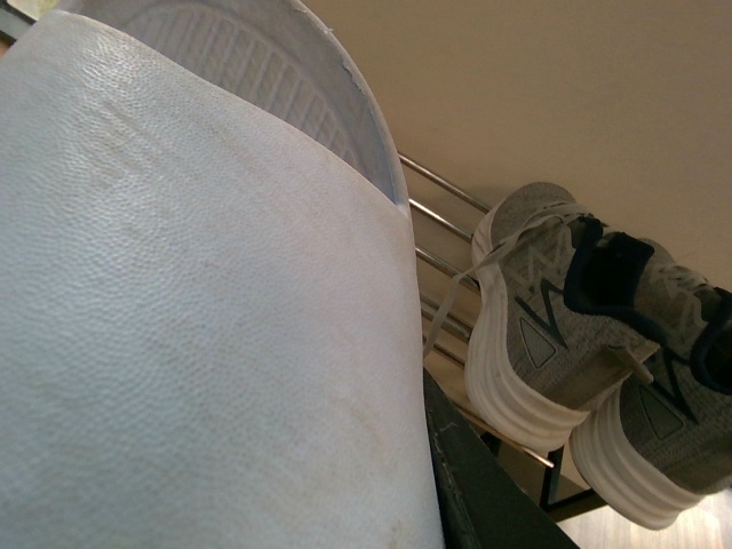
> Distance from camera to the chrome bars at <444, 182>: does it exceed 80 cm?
no
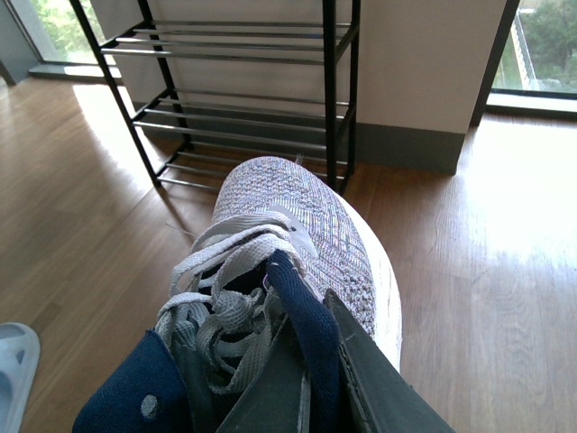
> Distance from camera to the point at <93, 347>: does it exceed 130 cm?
no
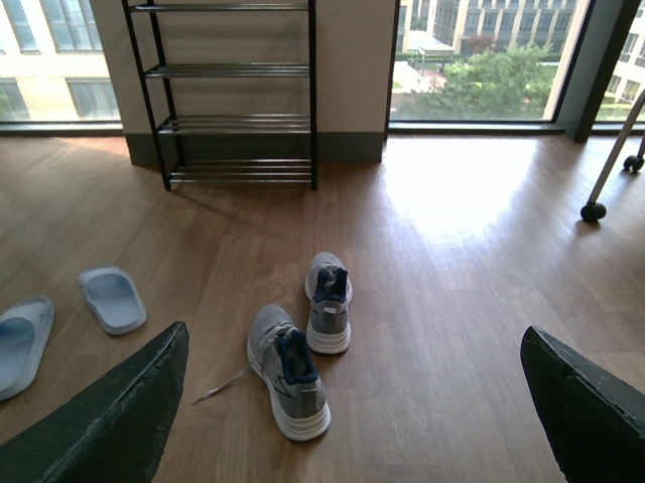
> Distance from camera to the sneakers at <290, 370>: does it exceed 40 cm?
yes
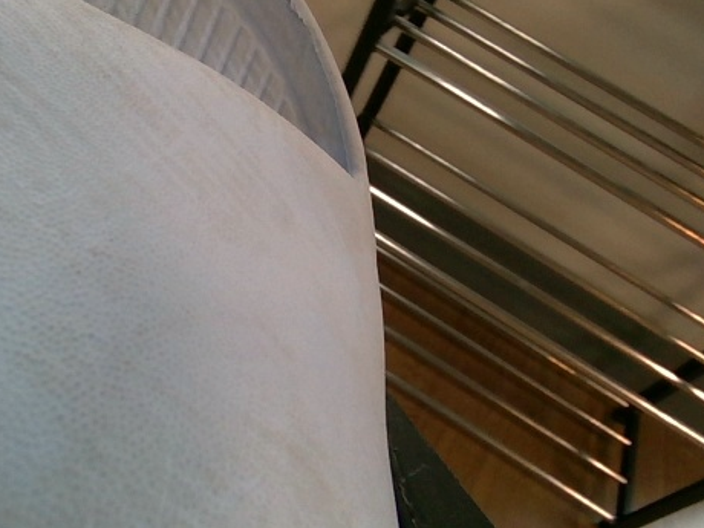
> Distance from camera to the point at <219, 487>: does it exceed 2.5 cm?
yes
